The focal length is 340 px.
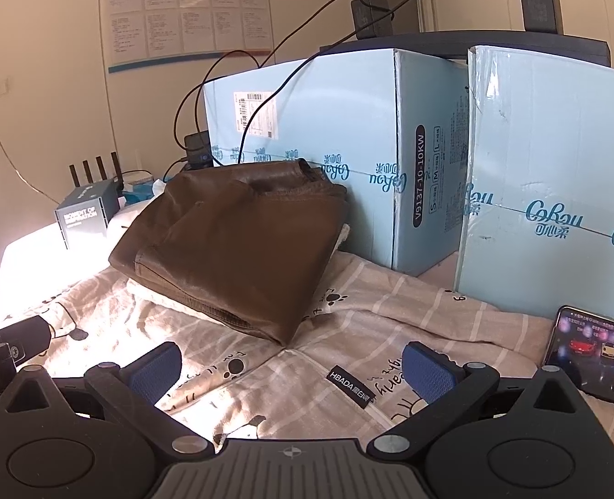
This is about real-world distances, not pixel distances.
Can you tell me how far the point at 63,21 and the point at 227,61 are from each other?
1.118 metres

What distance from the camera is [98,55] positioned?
142.6cm

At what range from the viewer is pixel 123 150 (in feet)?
5.624

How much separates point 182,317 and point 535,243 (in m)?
0.375

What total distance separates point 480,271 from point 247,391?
0.804ft

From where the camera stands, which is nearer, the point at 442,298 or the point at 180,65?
the point at 442,298

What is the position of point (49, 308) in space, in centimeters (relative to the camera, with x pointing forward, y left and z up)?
(35.0, 33.3, -7.4)

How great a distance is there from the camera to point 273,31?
6.998 ft

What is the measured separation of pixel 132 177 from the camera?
1695 millimetres

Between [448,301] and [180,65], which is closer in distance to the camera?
[448,301]

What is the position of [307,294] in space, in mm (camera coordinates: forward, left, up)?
(326, -1, -43)

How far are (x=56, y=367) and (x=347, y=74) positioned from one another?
17.99 inches

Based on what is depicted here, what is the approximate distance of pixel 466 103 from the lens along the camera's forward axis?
397 millimetres

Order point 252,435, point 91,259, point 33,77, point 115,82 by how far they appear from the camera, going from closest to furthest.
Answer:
point 252,435
point 91,259
point 33,77
point 115,82

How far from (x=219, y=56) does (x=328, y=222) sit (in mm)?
2082

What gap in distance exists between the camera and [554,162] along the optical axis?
0.226 m

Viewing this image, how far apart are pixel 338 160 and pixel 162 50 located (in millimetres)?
1896

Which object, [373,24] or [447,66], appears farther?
[373,24]

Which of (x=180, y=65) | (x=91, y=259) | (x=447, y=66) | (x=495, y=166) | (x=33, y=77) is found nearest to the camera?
(x=495, y=166)

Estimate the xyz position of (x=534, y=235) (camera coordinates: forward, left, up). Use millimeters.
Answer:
(259, -205, 15)

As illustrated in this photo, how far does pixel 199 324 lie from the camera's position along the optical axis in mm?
356

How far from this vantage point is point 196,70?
187.6 centimetres

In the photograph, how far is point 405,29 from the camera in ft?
10.207
